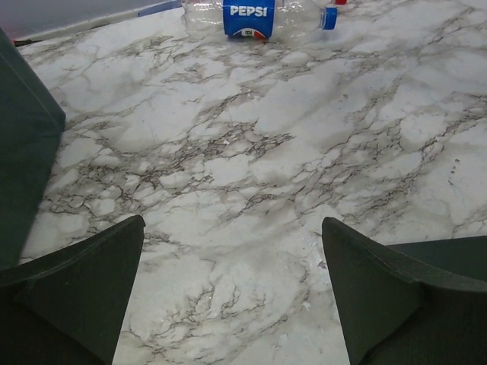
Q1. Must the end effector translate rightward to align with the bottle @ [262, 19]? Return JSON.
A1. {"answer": true}

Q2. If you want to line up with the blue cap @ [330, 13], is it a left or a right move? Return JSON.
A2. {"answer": "right"}

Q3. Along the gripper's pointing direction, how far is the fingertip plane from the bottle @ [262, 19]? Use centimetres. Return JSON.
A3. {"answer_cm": 39.0}

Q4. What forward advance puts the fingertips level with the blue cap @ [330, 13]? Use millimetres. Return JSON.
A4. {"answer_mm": 397}

